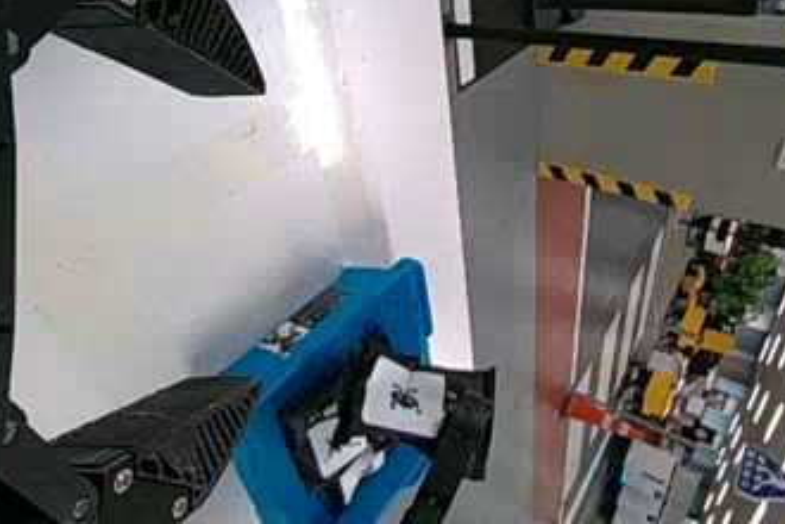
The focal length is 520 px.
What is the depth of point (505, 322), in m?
3.117
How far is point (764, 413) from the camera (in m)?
8.513
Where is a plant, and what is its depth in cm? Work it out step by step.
Position in the image: (738, 284)
Endpoints: (712, 315), (777, 263)
Span in the image = sqrt((777 - 712)^2 + (315 - 263)^2) = 83 px
Actual span ≈ 146.6 cm
Distance = focal length * actual span / span in the image = 520 * 146.6 / 83 = 918.5 cm
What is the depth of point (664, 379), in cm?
799.8
